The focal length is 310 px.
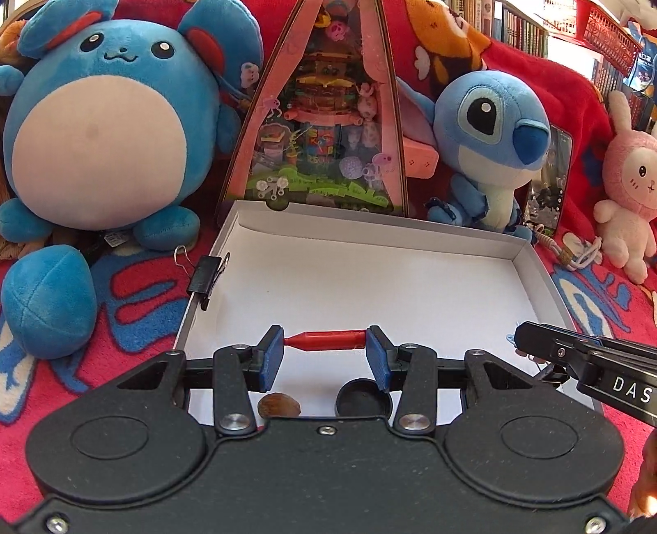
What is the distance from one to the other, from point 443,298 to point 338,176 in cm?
13.7

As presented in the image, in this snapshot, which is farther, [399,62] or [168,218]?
[399,62]

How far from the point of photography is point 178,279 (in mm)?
221

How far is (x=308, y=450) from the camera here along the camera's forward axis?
0.052m

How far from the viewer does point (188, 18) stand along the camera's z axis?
16.7 centimetres

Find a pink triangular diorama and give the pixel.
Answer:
(324, 115)

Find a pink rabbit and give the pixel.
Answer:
(628, 180)

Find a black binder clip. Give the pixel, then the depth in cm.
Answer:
(205,272), 18.6 cm

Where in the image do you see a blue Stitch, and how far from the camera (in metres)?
(488, 136), 0.226 metres

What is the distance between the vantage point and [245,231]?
26.6cm

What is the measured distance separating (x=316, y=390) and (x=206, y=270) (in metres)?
0.103

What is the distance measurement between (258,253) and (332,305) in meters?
0.077

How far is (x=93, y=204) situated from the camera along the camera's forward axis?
0.169 m

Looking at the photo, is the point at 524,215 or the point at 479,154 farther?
the point at 524,215

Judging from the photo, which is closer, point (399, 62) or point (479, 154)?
point (479, 154)

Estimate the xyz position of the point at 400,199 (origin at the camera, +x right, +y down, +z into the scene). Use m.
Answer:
(0.066, -0.053, 0.263)

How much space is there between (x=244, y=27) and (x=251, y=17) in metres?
0.011

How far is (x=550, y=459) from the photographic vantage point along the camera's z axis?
3.8cm

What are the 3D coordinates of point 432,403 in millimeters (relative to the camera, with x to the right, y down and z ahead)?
(26, 35, 66)

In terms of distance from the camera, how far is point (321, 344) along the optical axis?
15.2cm

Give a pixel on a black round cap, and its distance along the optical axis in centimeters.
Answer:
(361, 401), 16.4 centimeters

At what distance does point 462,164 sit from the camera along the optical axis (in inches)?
10.24

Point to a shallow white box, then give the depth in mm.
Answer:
(381, 240), 276 mm
